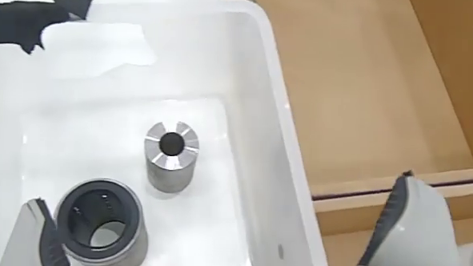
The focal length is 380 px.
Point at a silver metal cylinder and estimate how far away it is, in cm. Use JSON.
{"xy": [170, 147], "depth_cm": 26.4}
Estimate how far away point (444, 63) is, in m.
0.369
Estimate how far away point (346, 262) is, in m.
0.300
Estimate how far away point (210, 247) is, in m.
0.294
